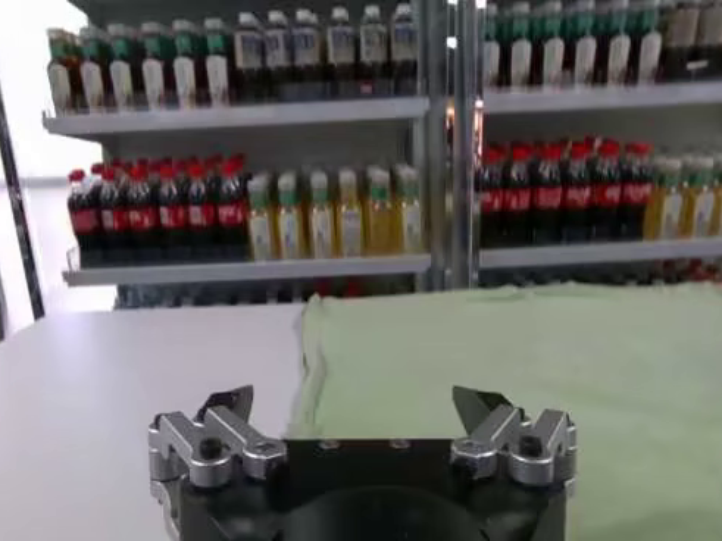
Prompt: How far off is the spot at (577, 321) from whoever took this picture?
Response: roughly 22.0 inches

Prompt: Looking at this photo, would you say the spot at (216, 103) is nearer to the camera than the spot at (105, 24)? True or false?
Response: true

Prompt: Let me know the depth of the spot at (430, 147).
Response: roughly 44.4 inches

Prompt: What is the distance between the camera and the spot at (699, 97)?
Response: roughly 45.1 inches

Prompt: What is the depth value of the spot at (522, 81)?
Response: roughly 45.7 inches

Prompt: Find the distance between the spot at (309, 119) and the camera.
Response: roughly 43.1 inches

Prompt: distance from the spot at (105, 24) to the spot at (522, 81)?
Response: roughly 44.1 inches

